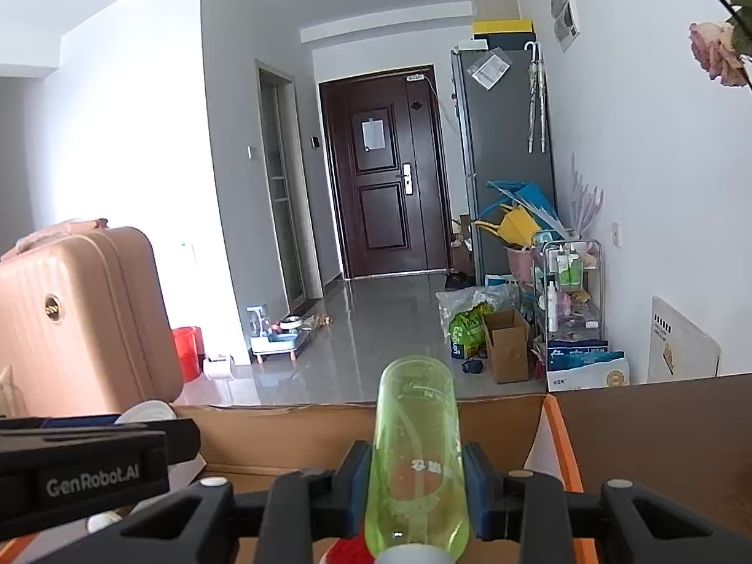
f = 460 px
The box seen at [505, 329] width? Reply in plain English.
My estimate is 19.4 cm.
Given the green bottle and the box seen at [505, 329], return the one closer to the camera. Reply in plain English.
The green bottle, it seems.
